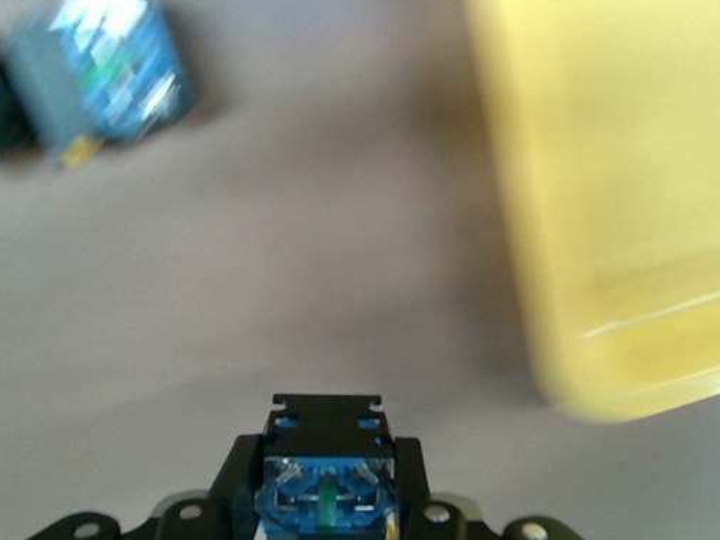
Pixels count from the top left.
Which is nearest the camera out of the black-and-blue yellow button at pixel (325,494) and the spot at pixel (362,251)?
The black-and-blue yellow button at pixel (325,494).

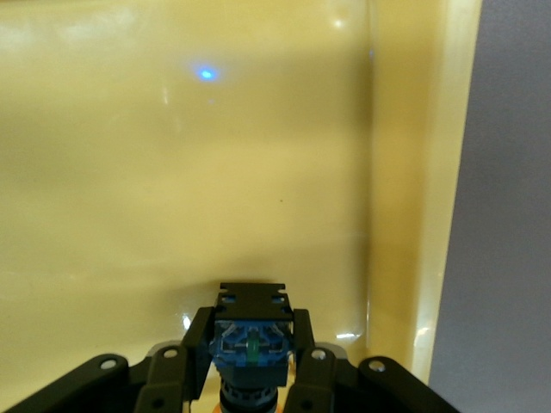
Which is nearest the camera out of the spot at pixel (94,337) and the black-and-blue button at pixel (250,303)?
The black-and-blue button at pixel (250,303).

